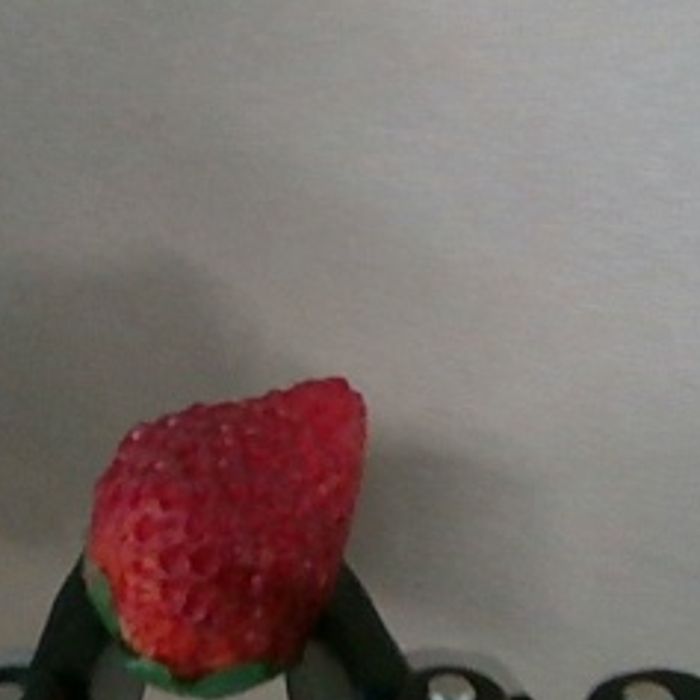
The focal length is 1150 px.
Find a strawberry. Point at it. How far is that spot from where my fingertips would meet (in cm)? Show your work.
Where the fingertips would meet: pixel (221, 598), depth ≈ 16.4 cm
Strawberry: pixel (225, 527), depth ≈ 12.6 cm
Ahead = object depth − fingertip depth = 12.6 − 16.4 = -3.8 cm
Right of the fingertips ≈ 0.3 cm
Down from the fingertips ≈ -2.2 cm
Straight-line distance = √(ahead² + right² + down²) = √((-3.8)² + 0.3² + (-2.2)²) = 4.4 cm
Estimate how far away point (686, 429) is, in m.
0.177
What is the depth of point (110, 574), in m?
0.127
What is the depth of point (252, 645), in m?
0.123
